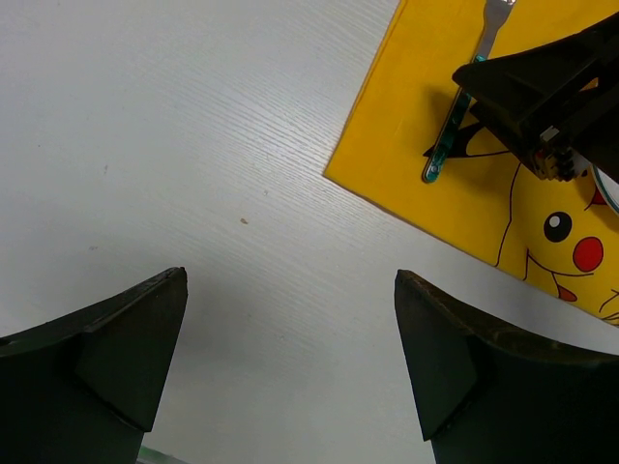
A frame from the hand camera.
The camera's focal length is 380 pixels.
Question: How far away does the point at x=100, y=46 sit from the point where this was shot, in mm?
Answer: 290 millimeters

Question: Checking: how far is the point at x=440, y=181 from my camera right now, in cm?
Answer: 33.4 centimeters

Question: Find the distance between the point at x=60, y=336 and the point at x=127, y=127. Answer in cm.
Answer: 25.7 centimeters

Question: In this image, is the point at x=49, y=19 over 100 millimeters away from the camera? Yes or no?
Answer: yes

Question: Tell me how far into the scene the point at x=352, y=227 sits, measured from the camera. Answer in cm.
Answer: 32.8 centimeters

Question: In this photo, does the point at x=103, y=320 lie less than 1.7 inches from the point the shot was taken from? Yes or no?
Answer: no

